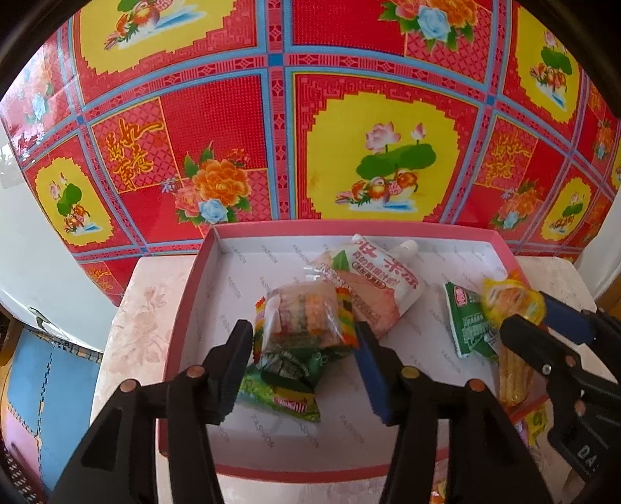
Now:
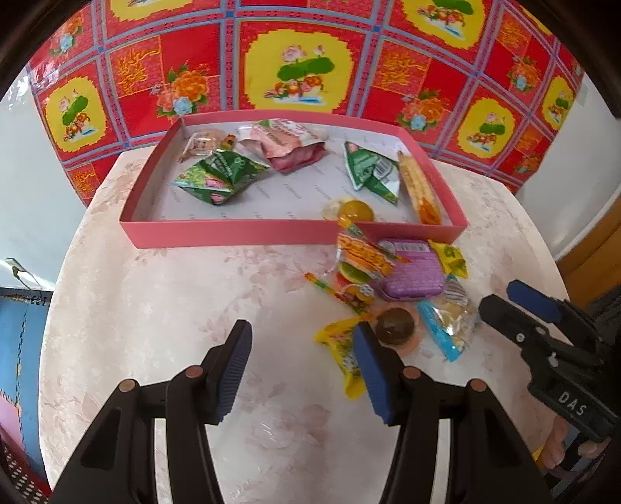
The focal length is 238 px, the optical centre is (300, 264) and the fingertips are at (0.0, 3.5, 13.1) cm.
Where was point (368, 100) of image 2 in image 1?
[467, 202]
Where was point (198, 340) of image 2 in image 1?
out of view
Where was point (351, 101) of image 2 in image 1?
[448, 205]
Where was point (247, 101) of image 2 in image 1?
[311, 208]
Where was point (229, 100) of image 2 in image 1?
[283, 207]
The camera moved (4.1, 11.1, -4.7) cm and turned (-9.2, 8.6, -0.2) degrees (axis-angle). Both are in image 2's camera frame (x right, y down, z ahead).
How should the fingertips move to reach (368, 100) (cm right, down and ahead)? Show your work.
Match in image 1: (467, 202)
Lens distortion: too large to triangulate
Estimated depth ≈ 22.3 cm
Right of the camera ≈ 8.0 cm
Down from the camera ≈ -19.2 cm
Offset = (right, down, depth) - fingertips = (8.0, -19.2, 22.3) - (0.0, 3.5, 13.1) = (8.0, -22.7, 9.2) cm
Would closing now pinch that exact spot? no
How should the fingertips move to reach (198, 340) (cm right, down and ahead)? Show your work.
Match in image 1: out of view, so can't triangulate
Estimated depth ≈ 12.8 cm
Right of the camera ≈ -6.1 cm
Down from the camera ≈ 4.6 cm
Offset = (right, down, depth) - fingertips = (-6.1, 4.6, 12.8) - (0.0, 3.5, 13.1) = (-6.1, 1.1, -0.3) cm
Would closing now pinch that exact spot? no
